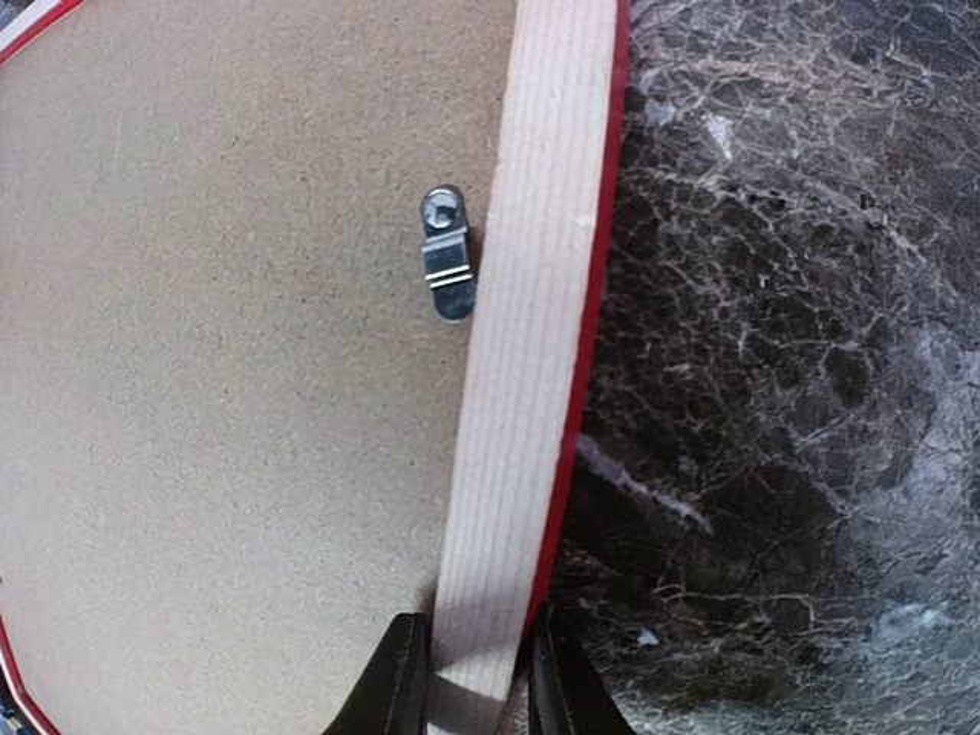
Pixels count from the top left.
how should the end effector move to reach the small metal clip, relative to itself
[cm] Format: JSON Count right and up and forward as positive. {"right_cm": -0.5, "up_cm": 6.2, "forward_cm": 2.3}
